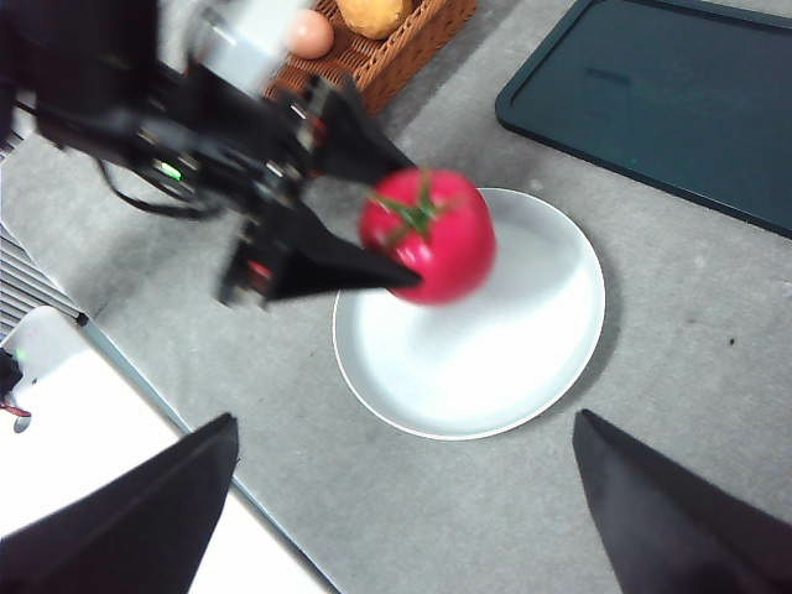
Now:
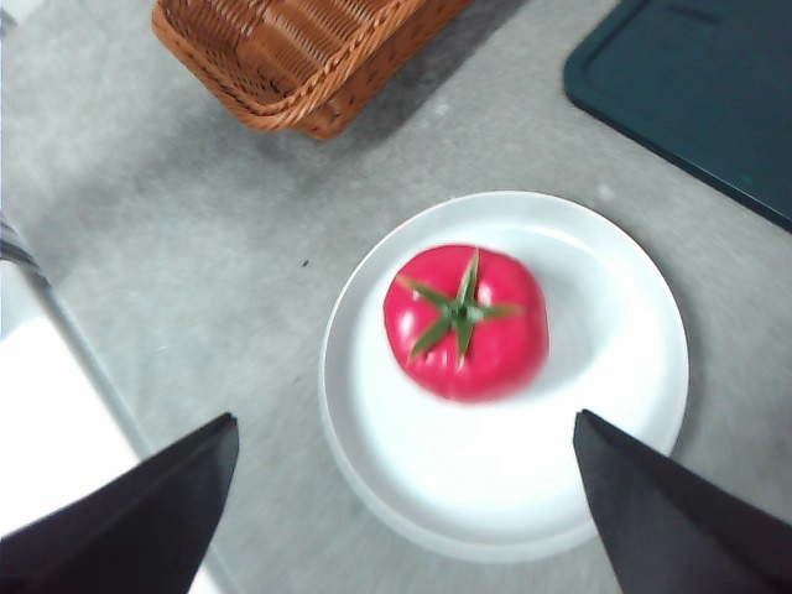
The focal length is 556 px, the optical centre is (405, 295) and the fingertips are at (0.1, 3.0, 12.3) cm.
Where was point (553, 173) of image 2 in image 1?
[495, 176]
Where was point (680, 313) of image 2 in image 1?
[595, 252]
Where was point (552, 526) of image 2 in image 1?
[524, 410]
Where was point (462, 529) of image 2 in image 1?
[458, 428]
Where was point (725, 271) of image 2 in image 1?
[626, 225]
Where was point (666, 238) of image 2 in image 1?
[582, 208]
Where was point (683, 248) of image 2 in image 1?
[595, 214]
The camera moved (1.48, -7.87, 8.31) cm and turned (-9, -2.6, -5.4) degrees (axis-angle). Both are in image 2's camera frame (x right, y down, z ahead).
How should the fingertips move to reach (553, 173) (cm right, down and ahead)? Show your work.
Same point in image 1: (495, 176)
Lens distortion: small
Corrected for the turn = (495, 176) rotated by (9, 2.6, 5.4) degrees = (542, 90)
Parallax in y = 90 - 173 = -83 px
Pixels from centre = 90 - 295 = -205 px
Depth = (focal length * move down - pixels from centre * move ahead) / parallax = (556 * (-7.87) - (-205) * 8.31) / (-83) = (-4375.72 - (-1703.55)) / (-83) = -2672.17 / (-83) = 32.2 cm
Right of the camera = (x - centre x) * depth / focal length = (553 - 405) * 32.2 / 556 = 8.6 cm
Down from the camera = (y - centre y) * depth / focal length = (173 - 295) * 32.2 / 556 = -7.1 cm
Offset = (right, down, depth) - fingertips = (8.6, -7.1, 32.2) - (0.1, 3.0, 12.3) = (8.5, -10.1, 19.9) cm
Would the fingertips close on that exact spot? no
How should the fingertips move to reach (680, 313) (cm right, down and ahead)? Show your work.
Same point in image 1: (595, 252)
Lens distortion: small
Corrected for the turn = (595, 252) rotated by (9, 2.6, 5.4) degrees = (636, 181)
Parallax in y = 181 - 313 = -132 px
Pixels from centre = 181 - 295 = -114 px
Depth = (focal length * move down - pixels from centre * move ahead) / parallax = (556 * (-7.87) - (-114) * 8.31) / (-132) = (-4375.72 - (-947.34)) / (-132) = -3428.38 / (-132) = 26.0 cm
Right of the camera ≈ 12.7 cm
Down from the camera ≈ 0.8 cm
Offset = (right, down, depth) - fingertips = (12.7, 0.8, 26.0) - (0.1, 3.0, 12.3) = (12.6, -2.2, 13.7) cm
Would the fingertips close on that exact spot? no
